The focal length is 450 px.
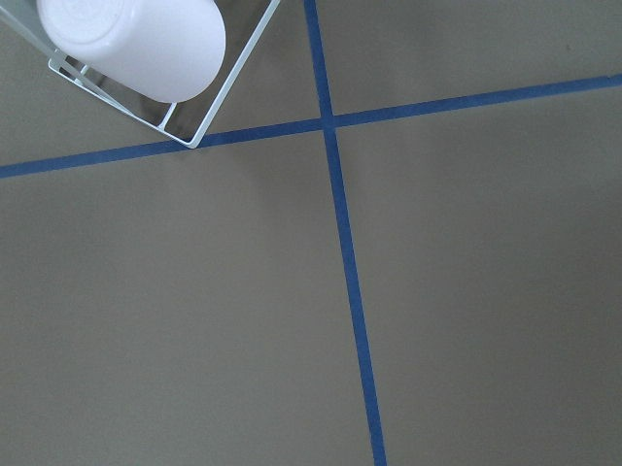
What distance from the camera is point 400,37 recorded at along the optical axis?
374mm

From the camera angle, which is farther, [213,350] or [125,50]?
[213,350]

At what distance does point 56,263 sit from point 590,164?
1.457 ft

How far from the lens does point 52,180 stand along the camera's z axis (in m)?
0.371

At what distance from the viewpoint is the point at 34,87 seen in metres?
0.374

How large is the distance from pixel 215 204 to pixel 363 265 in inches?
5.17

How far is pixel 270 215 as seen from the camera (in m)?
0.370

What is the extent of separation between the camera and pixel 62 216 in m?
0.370

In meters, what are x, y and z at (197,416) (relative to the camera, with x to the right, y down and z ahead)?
(-0.092, 0.146, 0.364)

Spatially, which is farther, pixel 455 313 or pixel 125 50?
pixel 455 313

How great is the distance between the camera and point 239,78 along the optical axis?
0.373 metres

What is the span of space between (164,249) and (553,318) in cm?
32.1

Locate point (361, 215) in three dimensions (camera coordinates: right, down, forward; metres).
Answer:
(0.040, -0.017, 0.369)

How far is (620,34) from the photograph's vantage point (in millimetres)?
373

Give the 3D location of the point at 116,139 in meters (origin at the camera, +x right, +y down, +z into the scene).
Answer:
(-0.161, -0.079, 0.372)

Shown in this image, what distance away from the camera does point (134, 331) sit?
367mm

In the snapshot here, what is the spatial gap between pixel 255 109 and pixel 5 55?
21.4cm

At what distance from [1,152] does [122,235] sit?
0.404 ft

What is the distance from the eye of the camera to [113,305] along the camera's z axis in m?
0.368

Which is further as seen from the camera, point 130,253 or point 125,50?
point 130,253

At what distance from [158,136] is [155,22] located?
16.1cm
